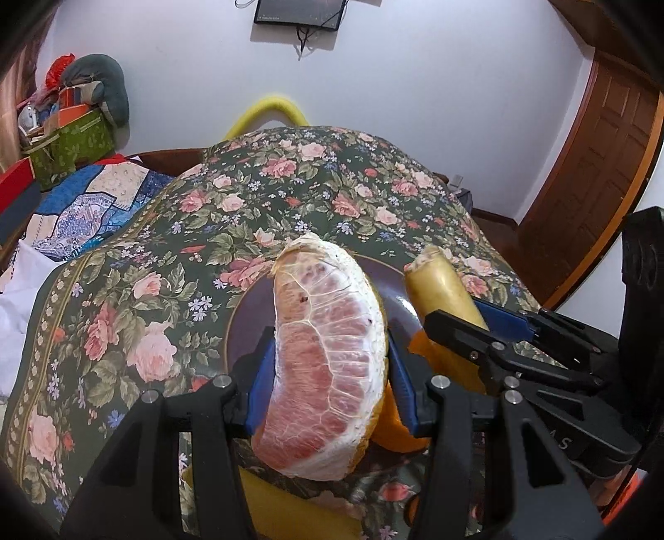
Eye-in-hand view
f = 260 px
Q1. How much more remote from the camera is the surface at 418,236 than the surface at 332,472 in meters?
A1. 0.302

Q2. the camera and the surface at 466,337 more than 0.2 meters apart?
A2. No

Q3. The surface at 508,197 from the surface at 471,433, distance in meters?
A3. 2.337

Q4. What is the depth value of the surface at 407,257 in meters?
A4. 0.319

Q5. Guess how far the surface at 400,399 is from the lens. Measure in meters.
A5. 0.081

Q6. If I'm looking through this camera, how far away is the surface at 471,433 in meters?
A6. 0.050

Q7. Please tell me the depth of the surface at 508,197 as seen from the camera. Measure in meters.
A7. 1.745

